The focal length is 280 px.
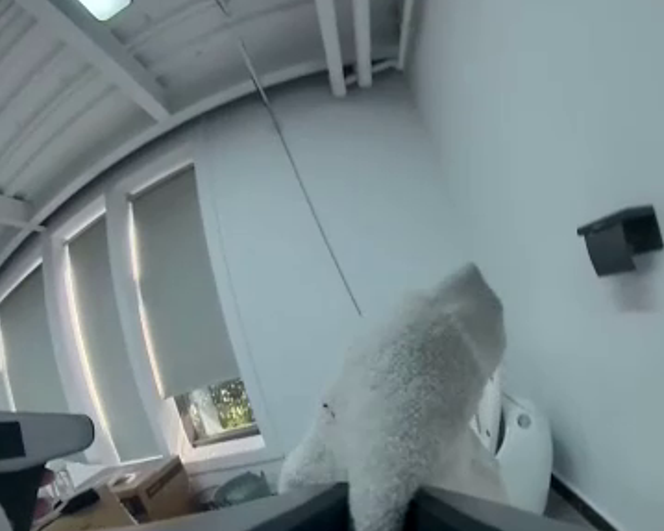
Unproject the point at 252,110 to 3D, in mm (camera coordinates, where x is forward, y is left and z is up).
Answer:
(2005, 575, 1123)

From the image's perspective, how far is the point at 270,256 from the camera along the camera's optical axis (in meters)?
1.755

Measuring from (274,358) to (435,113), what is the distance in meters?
1.708

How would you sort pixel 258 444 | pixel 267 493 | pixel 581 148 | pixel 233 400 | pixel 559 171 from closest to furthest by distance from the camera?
1. pixel 581 148
2. pixel 559 171
3. pixel 267 493
4. pixel 258 444
5. pixel 233 400

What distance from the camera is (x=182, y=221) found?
2.003m

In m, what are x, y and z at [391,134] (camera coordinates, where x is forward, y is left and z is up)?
(1.777, -0.351, 0.849)

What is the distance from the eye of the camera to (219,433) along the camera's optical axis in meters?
1.899

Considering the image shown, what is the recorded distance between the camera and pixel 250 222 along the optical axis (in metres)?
1.822

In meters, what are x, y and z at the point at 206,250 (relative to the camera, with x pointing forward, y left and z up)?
(1.915, 0.853, 0.125)

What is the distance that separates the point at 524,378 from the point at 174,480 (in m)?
2.039

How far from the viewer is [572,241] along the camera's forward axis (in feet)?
2.270

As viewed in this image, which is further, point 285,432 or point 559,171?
point 285,432

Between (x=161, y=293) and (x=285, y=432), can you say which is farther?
(x=161, y=293)

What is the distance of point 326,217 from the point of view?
1739 millimetres

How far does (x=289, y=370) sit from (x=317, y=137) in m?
1.484

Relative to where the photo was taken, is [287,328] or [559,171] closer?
[559,171]

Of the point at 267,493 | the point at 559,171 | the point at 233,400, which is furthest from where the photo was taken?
the point at 233,400

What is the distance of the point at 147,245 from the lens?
2.041 m

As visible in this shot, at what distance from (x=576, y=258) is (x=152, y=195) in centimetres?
261.7

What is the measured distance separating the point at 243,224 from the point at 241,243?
12.0cm

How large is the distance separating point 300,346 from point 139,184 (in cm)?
185.2

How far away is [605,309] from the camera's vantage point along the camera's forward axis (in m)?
0.568

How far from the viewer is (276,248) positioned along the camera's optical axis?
5.771 feet
